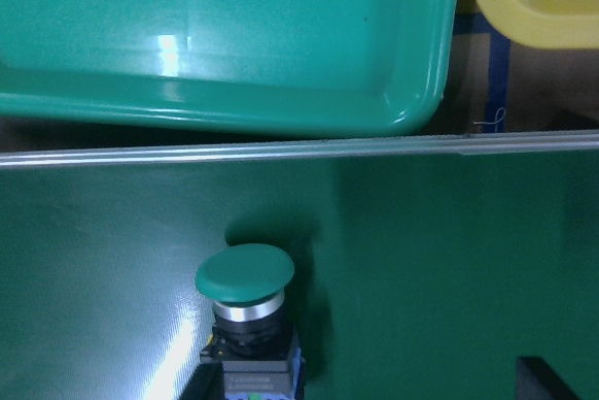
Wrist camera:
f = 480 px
Q1. Relative to my gripper, is the green-capped button at (245, 272) on the left or the right?
A: right
B: left
A1. B

Q2. How far away along the pointing direction is the green-capped button at (245, 272) from the gripper fingertips?
A: 94 millimeters
B: 50 millimeters
C: 27 millimeters
D: 14 millimeters
A2. C

Q3. Homework: in the wrist camera image, how far above or below the gripper axis is the green-capped button at (245, 272)?
A: 26 millimeters down
B: 26 millimeters up
A3. B

